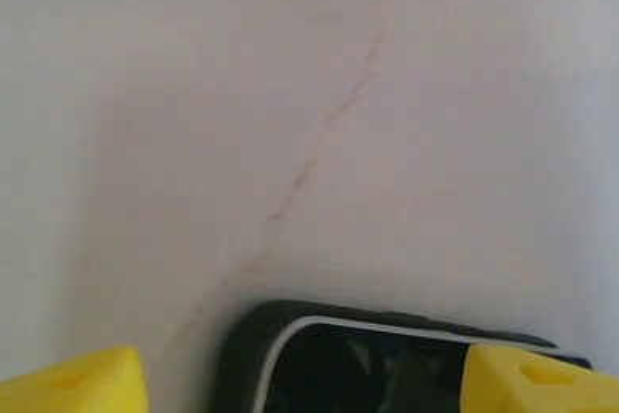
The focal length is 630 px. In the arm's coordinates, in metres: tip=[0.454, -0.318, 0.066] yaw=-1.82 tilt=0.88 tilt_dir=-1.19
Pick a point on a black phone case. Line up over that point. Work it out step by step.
Black phone case: at (251, 337)
Going straight down, the gripper lands at: (157, 326)
Error right in the picture ~ 0.016 m
Error up in the picture ~ -0.003 m
Picture right, in the arm's axes = (cos(yaw), sin(yaw)) = (cos(-1.82), sin(-1.82)) = (-0.247, -0.969)
Picture up, in the arm's axes = (-sin(yaw), cos(yaw)) = (0.969, -0.247)
Move = error right * picture right + error up * picture up = 0.016 * (-0.247, -0.969) + (-0.003) * (0.969, -0.247) = (-0.007, -0.015) m
Goal = tip + move = (0.454, -0.318) + (-0.007, -0.015) = (0.447, -0.333) m
Distance to move = sqrt((-0.007)**2 + (-0.015)**2) = 0.017 m
Lined up before the move (within 0.02 m)? 0.017 < 0.02, so yes
